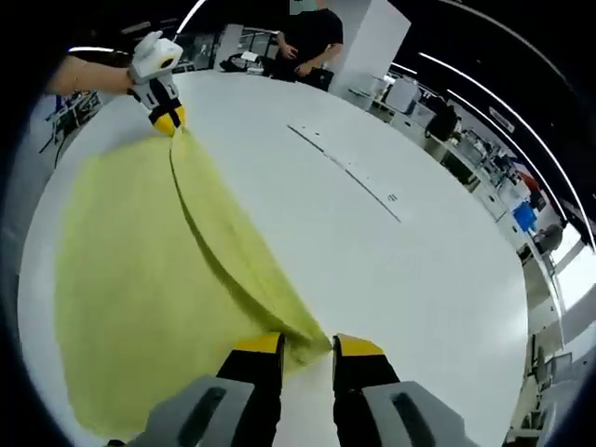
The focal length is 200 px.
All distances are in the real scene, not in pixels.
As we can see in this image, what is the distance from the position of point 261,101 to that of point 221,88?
267 mm

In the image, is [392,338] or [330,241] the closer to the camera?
[392,338]

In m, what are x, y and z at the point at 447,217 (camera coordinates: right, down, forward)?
(0.283, -0.050, 0.319)

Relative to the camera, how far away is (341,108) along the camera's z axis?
63.3 centimetres

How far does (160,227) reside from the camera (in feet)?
0.462

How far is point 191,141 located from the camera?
0.769ft

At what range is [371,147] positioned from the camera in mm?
408

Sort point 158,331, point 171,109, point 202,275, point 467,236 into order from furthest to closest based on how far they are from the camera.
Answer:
point 467,236 > point 171,109 > point 202,275 > point 158,331

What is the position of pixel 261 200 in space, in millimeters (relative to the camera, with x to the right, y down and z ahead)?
(-46, -43, 199)

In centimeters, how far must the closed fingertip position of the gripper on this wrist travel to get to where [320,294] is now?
2.9

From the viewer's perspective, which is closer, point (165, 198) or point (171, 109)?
point (165, 198)

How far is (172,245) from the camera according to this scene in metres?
0.136

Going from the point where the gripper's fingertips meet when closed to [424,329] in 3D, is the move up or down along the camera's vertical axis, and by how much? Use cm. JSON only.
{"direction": "down", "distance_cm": 3.0}

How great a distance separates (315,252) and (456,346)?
195 mm

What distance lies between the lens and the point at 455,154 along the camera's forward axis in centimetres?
143.9

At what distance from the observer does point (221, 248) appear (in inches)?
5.85

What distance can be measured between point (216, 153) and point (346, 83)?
2.697m

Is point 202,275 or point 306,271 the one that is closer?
point 202,275

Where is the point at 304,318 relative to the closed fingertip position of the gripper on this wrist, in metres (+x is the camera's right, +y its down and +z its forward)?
(-0.012, -0.001, 0.005)

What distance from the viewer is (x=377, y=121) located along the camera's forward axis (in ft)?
2.253

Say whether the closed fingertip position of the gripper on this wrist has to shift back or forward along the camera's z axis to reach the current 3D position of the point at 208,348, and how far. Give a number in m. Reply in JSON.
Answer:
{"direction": "back", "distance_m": 0.026}

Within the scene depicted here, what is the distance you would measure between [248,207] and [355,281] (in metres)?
0.125

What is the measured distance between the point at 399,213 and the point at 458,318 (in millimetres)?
168

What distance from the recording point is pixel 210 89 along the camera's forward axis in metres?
0.486

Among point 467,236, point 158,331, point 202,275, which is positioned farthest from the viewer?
point 467,236

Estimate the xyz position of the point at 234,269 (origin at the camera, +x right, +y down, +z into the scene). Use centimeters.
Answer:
(-5.4, 2.1, 14.1)

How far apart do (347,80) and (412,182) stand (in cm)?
256.6
